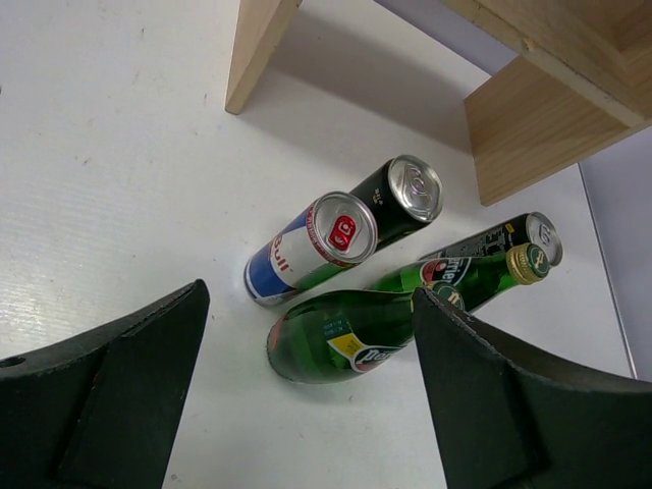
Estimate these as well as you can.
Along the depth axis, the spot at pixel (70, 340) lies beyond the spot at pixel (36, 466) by 2.5 cm.
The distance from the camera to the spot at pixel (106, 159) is 33.2 cm.
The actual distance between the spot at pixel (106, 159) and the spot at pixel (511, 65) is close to 55.6 cm.
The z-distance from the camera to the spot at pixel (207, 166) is 37.8 cm.
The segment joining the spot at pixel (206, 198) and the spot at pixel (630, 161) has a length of 85.5 cm.
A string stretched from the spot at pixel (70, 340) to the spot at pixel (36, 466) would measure 3.1 cm.
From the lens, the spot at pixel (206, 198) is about 36.7 cm away.
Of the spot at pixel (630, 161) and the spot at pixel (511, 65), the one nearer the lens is the spot at pixel (511, 65).
